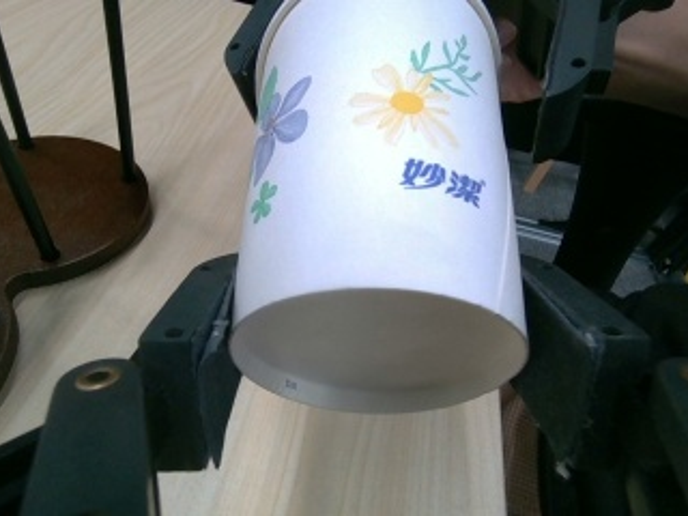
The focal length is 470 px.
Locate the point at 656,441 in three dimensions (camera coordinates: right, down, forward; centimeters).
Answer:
(4.1, 2.4, 6.2)

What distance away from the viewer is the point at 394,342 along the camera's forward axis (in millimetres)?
73

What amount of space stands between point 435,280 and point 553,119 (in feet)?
0.222

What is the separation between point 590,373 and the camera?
2.58 inches

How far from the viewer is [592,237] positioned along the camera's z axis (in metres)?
0.448

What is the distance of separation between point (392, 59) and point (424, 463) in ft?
0.529

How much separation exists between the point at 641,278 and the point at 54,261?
59.33 inches

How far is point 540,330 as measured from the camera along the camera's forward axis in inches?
3.01

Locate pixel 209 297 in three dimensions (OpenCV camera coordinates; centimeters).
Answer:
(-2.2, 0.7, 7.7)

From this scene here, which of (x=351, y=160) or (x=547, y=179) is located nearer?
(x=351, y=160)

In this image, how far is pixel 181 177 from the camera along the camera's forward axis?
0.278m

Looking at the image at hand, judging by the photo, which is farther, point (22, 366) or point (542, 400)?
point (22, 366)

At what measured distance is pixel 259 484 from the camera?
169 millimetres

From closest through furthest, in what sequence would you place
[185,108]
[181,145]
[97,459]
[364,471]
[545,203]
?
[97,459], [364,471], [181,145], [185,108], [545,203]

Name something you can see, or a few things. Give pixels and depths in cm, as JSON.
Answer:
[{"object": "paper cup", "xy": [377, 205], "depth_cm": 6.5}]

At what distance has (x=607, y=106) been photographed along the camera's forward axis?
1.183ft

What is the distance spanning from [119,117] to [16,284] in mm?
92

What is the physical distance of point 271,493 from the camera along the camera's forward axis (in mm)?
168
